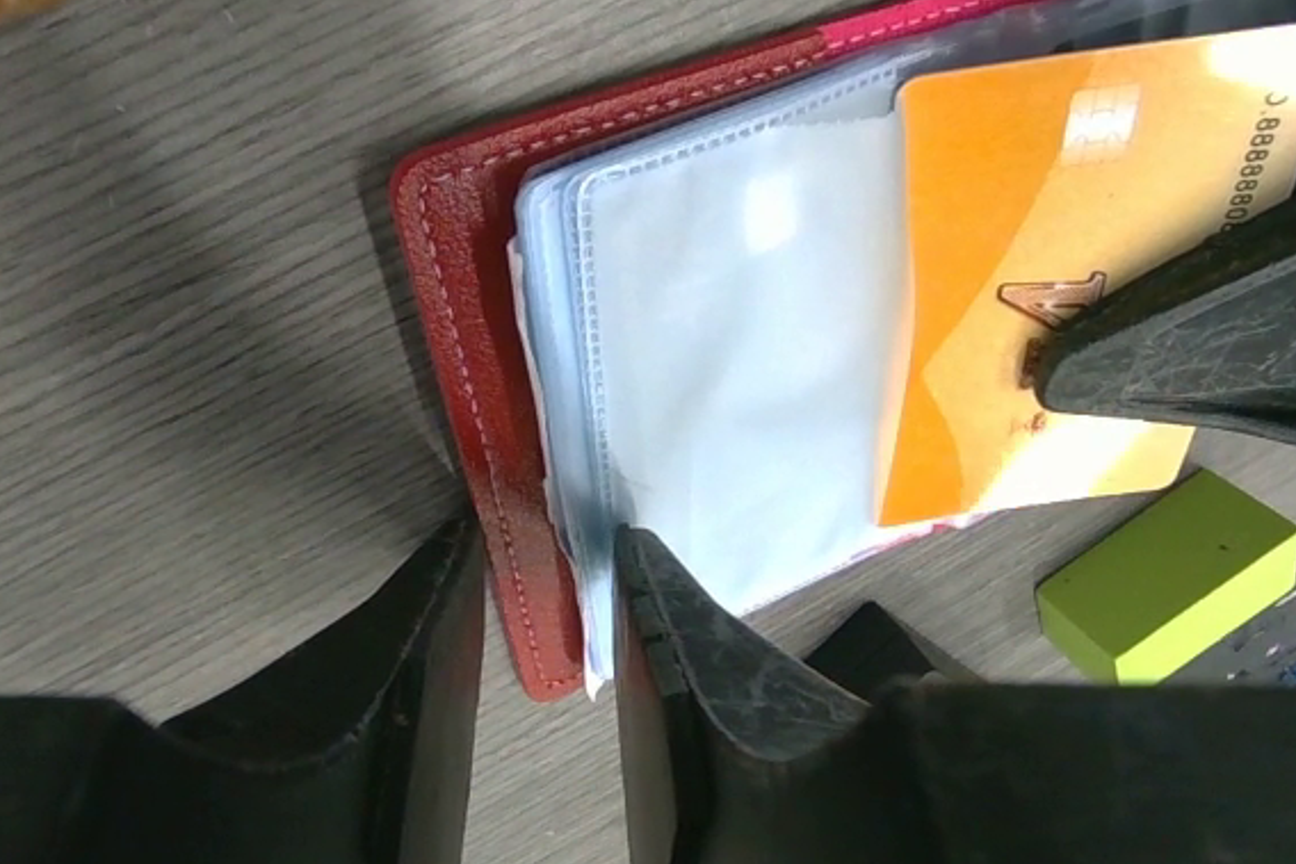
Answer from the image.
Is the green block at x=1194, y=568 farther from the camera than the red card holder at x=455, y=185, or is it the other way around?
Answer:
green block
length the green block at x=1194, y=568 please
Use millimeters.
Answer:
54
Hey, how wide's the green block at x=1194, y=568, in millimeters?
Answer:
32
